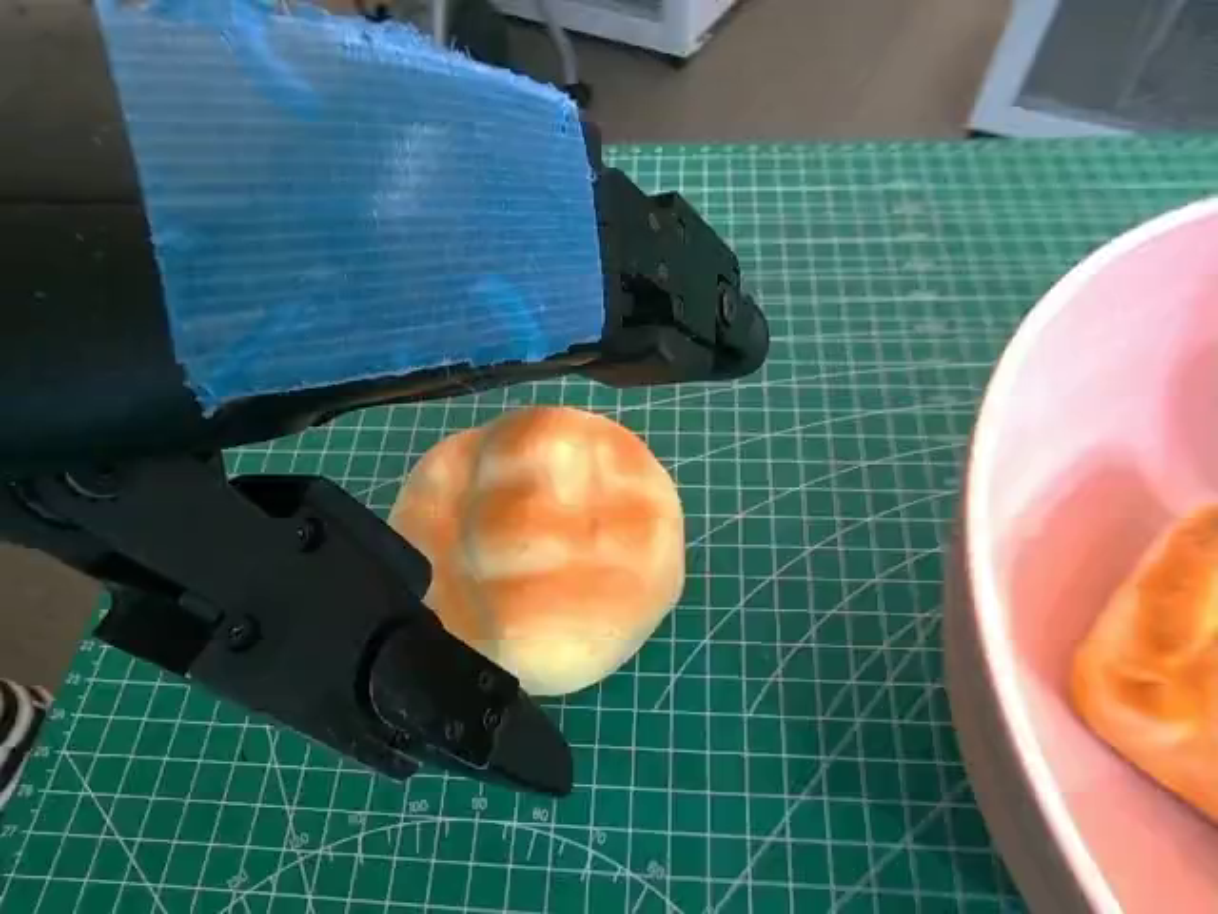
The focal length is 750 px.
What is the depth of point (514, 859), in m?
0.181
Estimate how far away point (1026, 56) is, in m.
1.166
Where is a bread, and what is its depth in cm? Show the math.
Pixel: (543, 515)
Edge pixels: (464, 432), (635, 650)
Size in pixels = sqrt((635 - 464)^2 + (650 - 432)^2) = 277 px
Physical size ≈ 7.0 cm
Depth = focal length * physical size / size in pixels = 750 * 7.0 / 277 = 19.0 cm
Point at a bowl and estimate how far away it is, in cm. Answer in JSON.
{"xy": [1093, 448], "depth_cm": 17.9}
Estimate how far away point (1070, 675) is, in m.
0.176
